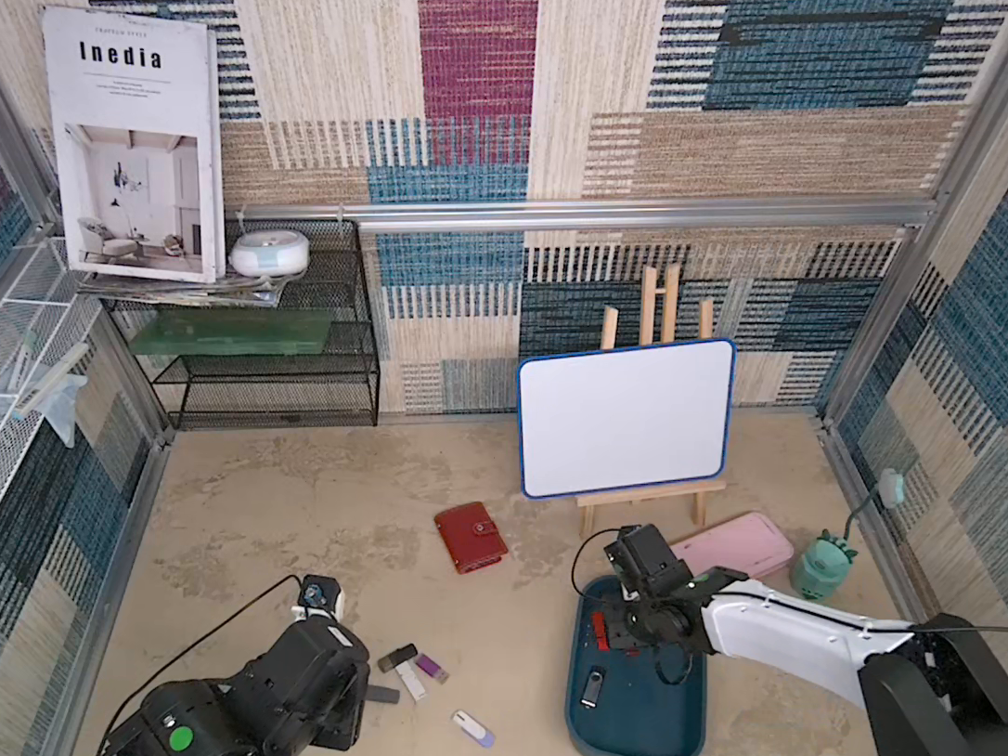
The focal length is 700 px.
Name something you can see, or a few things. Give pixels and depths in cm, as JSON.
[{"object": "red leather wallet", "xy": [475, 544], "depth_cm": 105.8}, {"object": "wooden easel", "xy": [585, 505], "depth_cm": 103.7}]
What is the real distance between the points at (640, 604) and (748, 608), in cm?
18.7
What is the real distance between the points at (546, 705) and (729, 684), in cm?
24.4
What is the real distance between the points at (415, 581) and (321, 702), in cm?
51.1
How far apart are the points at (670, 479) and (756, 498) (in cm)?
18.1
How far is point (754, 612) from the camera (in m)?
0.62
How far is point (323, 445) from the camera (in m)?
1.20
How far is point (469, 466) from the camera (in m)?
1.17
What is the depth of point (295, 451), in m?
1.19
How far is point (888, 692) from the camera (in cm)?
46.4
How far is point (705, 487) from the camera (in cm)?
103.5
